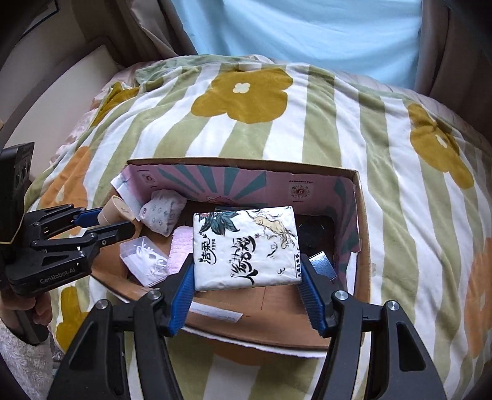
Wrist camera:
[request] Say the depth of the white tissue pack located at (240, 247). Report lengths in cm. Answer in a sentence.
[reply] In camera coordinates, the white tissue pack located at (240, 247) has a depth of 10.3 cm.
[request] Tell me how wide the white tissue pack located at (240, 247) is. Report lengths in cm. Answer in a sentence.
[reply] The span of the white tissue pack located at (240, 247) from edge to edge is 5.9 cm.
